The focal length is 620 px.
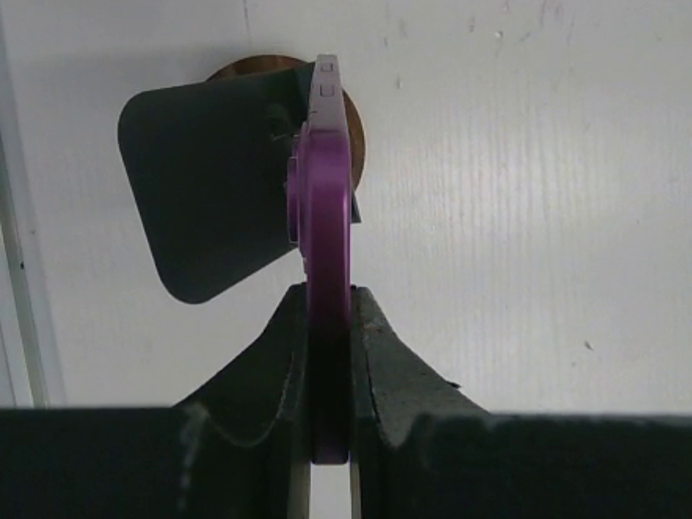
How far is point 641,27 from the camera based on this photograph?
31.9 centimetres

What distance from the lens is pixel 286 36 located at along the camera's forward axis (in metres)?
0.302

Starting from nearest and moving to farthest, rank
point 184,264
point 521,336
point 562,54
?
1. point 184,264
2. point 562,54
3. point 521,336

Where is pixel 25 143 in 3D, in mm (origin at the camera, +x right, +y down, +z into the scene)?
(-162, -59, 305)

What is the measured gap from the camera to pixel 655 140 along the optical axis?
33.4 cm

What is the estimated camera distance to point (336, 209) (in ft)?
0.365

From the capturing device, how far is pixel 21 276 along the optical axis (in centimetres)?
32.1

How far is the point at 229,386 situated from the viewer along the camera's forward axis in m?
0.087

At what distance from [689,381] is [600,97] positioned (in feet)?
0.586

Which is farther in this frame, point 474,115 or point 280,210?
point 474,115

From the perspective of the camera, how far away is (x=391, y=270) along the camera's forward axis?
335 millimetres

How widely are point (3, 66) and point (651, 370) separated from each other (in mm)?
390

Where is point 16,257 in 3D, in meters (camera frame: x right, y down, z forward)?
(-0.173, -0.001, 0.319)

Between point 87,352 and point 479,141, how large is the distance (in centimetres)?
23.7

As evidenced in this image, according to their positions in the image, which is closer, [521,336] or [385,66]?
[385,66]

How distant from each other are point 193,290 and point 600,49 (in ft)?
0.824

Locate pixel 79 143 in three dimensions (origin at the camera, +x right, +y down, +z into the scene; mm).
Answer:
(-135, -59, 306)

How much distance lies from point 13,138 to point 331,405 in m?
0.262

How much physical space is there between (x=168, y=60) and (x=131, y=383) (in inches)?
6.78

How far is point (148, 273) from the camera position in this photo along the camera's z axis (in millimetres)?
323

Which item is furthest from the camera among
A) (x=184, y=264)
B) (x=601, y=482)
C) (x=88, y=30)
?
(x=88, y=30)

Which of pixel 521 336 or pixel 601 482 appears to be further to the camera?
pixel 521 336

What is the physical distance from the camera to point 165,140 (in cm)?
18.6
